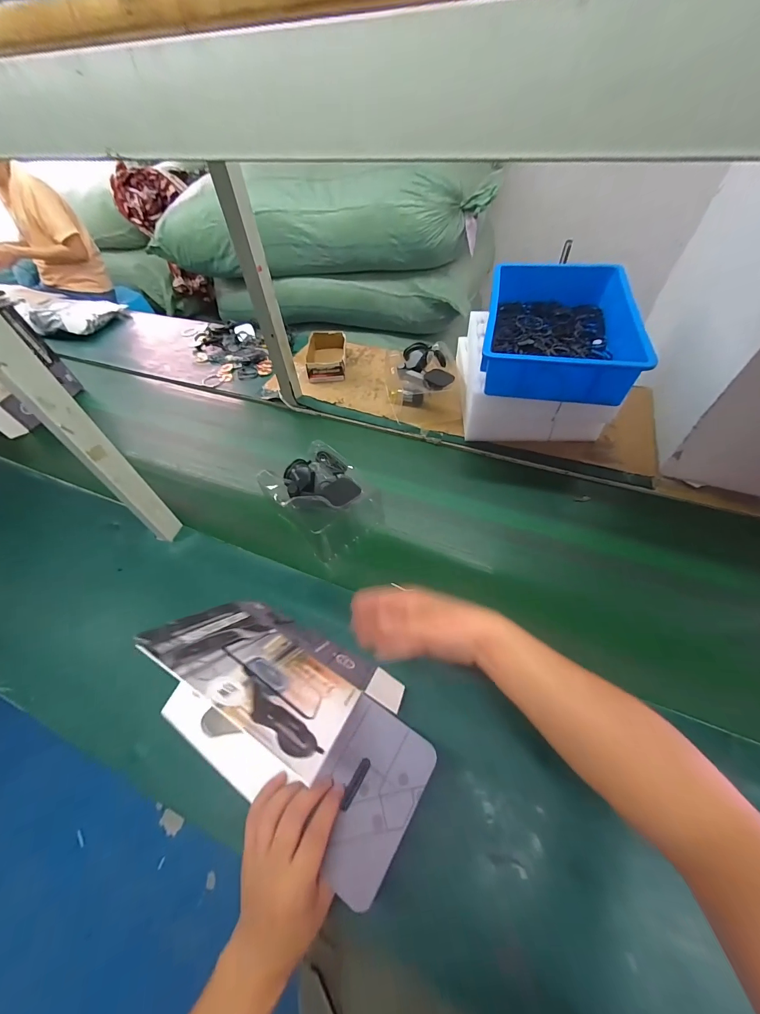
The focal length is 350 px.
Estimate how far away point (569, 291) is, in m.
0.684
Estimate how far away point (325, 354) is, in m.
0.961
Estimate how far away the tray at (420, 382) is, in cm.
84.6
